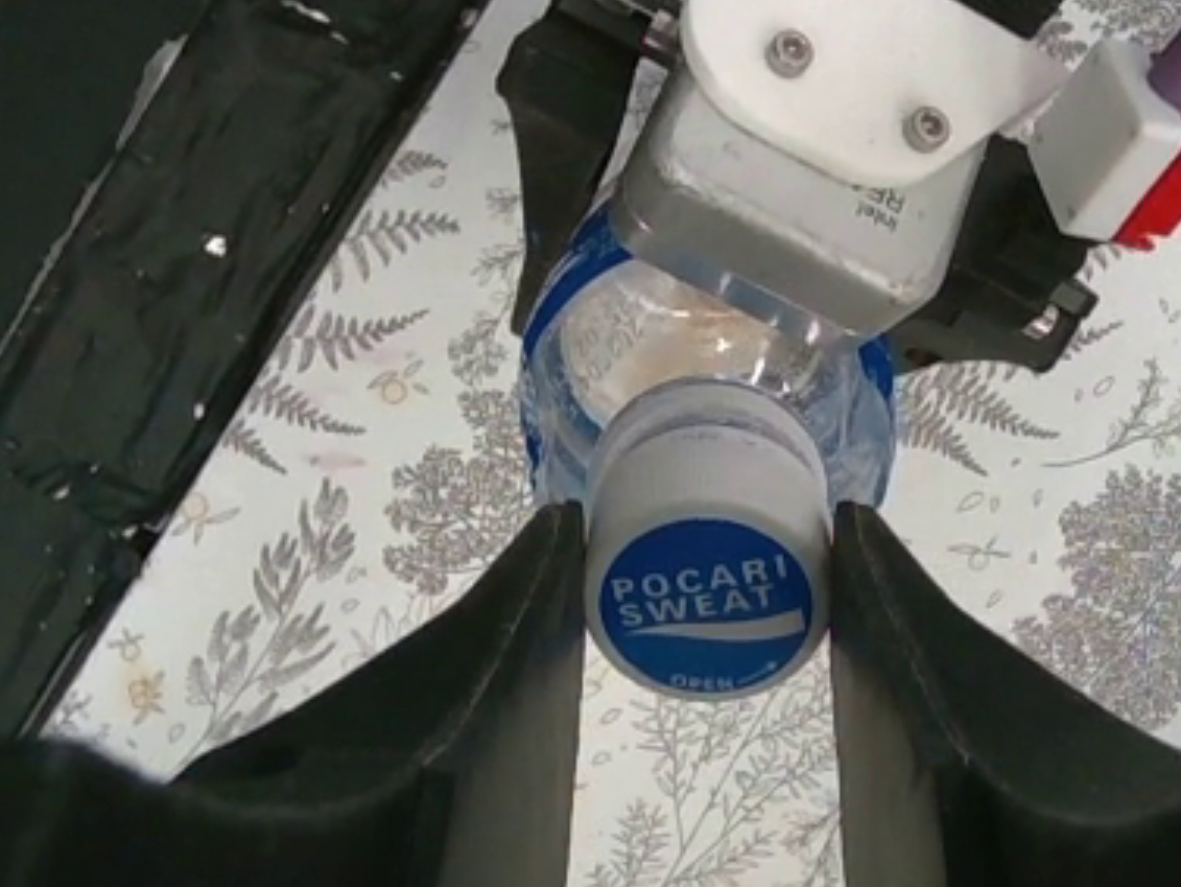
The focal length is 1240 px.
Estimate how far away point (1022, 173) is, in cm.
16.3
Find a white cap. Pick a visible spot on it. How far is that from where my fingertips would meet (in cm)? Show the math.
Where the fingertips would meet: at (713, 533), depth ≈ 14.9 cm
White cap: at (706, 499), depth ≈ 13.7 cm
Ahead = object depth − fingertip depth = 13.7 − 14.9 = -1.2 cm
Right of the fingertips ≈ -0.1 cm
Down from the fingertips ≈ -0.5 cm
Distance = √(ahead² + right² + down²) = √((-1.2)² + (-0.1)² + (-0.5)²) = 1.3 cm
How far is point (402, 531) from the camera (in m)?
0.399
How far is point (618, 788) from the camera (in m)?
0.417
